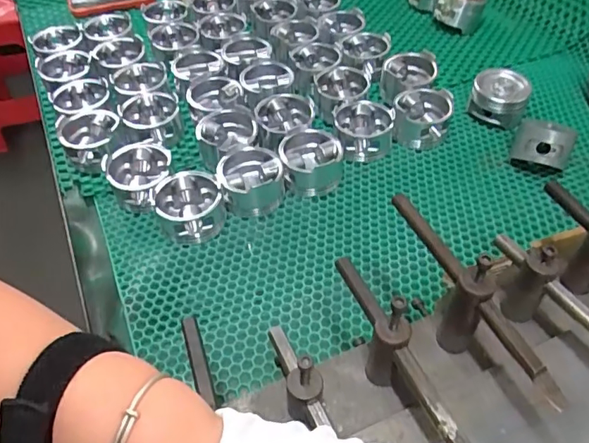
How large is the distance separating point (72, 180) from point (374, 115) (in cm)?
42.1

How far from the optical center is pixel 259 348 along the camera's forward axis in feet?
1.62

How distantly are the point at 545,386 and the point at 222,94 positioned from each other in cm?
57.5

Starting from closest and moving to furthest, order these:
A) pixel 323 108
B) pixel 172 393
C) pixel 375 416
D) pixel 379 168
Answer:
pixel 172 393, pixel 375 416, pixel 379 168, pixel 323 108

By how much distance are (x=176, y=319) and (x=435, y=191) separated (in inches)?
14.17

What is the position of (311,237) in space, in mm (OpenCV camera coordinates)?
(20, 19, 596)

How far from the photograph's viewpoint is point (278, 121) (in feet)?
2.31

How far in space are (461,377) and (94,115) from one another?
0.57 metres

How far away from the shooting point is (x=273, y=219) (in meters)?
0.61

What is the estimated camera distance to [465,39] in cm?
90.5

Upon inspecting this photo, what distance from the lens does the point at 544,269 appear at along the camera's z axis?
34.5 cm

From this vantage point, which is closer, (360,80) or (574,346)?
(574,346)

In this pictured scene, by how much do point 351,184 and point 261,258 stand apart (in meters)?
0.17

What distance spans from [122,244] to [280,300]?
20.5cm

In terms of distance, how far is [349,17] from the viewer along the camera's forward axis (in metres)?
0.87

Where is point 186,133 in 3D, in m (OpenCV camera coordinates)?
(-0.157, -0.127, 0.724)

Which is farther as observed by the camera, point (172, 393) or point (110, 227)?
point (110, 227)

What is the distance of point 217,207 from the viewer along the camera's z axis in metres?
0.60

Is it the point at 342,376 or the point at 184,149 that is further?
the point at 184,149

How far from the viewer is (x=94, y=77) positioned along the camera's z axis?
2.413ft

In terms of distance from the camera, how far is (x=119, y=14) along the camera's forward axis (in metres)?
0.87

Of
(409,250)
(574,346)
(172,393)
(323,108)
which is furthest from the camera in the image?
(323,108)

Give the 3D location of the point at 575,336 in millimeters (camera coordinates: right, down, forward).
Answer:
(207, 84, 367)
